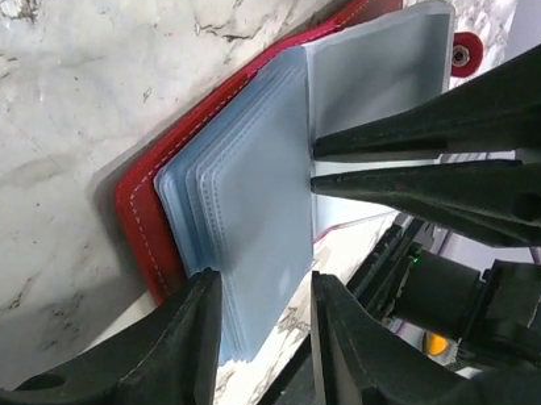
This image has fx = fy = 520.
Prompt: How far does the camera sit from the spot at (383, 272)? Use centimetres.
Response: 39.0 centimetres.

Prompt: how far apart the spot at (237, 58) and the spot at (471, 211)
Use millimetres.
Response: 82 millimetres.

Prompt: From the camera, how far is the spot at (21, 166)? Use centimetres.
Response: 10.3 centimetres.

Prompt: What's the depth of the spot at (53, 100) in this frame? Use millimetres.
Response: 104 millimetres.

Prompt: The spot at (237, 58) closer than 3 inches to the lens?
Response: No.

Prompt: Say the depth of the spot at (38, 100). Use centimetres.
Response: 10.2 centimetres.

